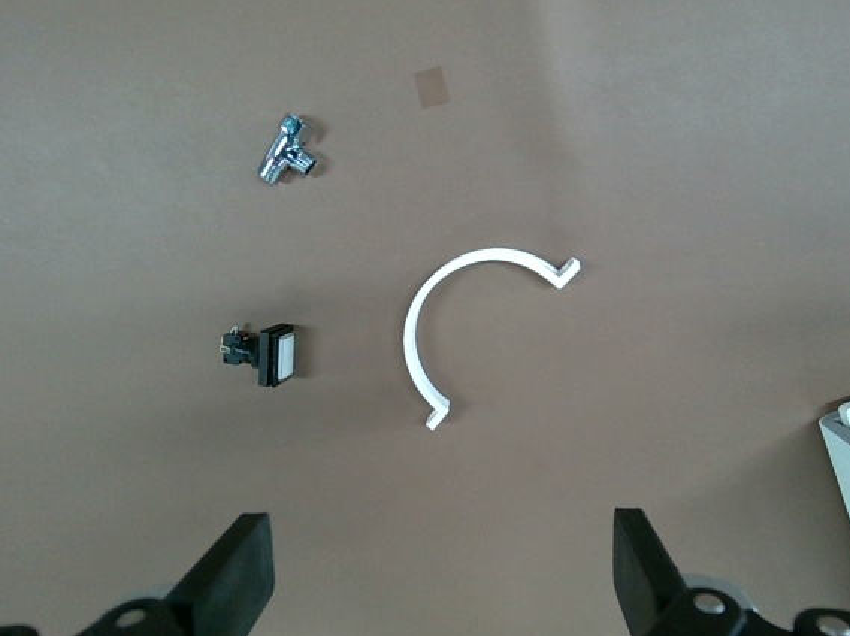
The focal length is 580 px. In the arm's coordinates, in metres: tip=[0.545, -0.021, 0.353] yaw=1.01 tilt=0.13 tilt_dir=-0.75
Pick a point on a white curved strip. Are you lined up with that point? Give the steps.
White curved strip: at (559, 278)
Going straight down, the gripper lands at: (480, 286)
Offset right in the image ≈ 0.068 m
Offset up in the image ≈ 0.008 m
Image right, in the arm's axes = (cos(yaw), sin(yaw)) = (cos(1.01), sin(1.01)) = (0.532, 0.847)
Image up, in the arm's axes = (-sin(yaw), cos(yaw)) = (-0.847, 0.532)
Move = offset right * image right + offset up * image up = 0.068 * (0.532, 0.847) + 0.008 * (-0.847, 0.532) = (0.029, 0.062) m
New position = tip + move = (0.545, -0.021) + (0.029, 0.062) = (0.574, 0.041) m
Length of the move = sqrt(0.029^2 + 0.062^2) = 0.068 m
Lined up (within 0.02 m)? 0.068 >= 0.02, so no
